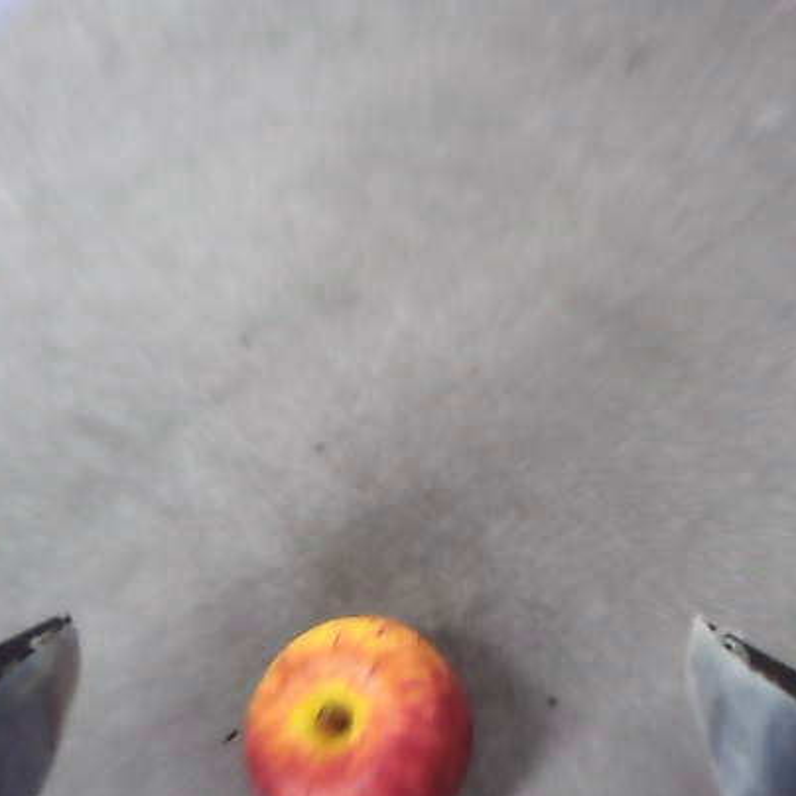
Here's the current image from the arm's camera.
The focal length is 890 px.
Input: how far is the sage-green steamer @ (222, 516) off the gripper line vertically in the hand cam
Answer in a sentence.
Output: I can't find the sage-green steamer in this picture.
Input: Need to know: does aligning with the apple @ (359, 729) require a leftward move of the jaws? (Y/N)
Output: Y
